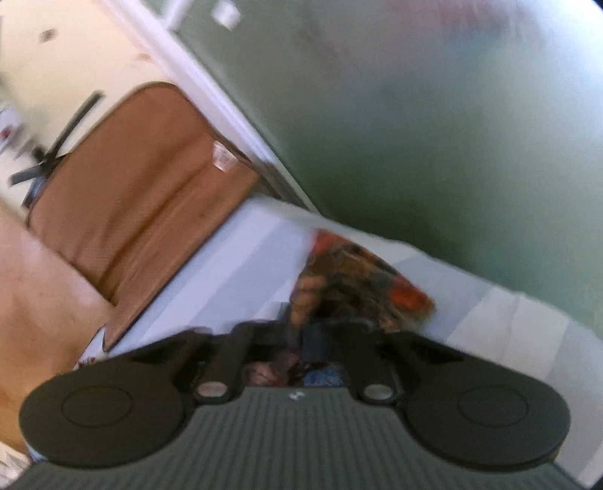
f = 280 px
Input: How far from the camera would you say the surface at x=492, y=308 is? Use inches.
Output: 5.1
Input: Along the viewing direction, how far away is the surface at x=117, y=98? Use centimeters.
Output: 27.3
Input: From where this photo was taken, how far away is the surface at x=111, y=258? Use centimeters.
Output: 34.3
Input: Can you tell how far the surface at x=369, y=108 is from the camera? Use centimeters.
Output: 22.9
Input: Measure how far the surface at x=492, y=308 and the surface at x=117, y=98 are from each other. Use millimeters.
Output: 449
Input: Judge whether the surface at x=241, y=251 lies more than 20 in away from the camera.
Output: no
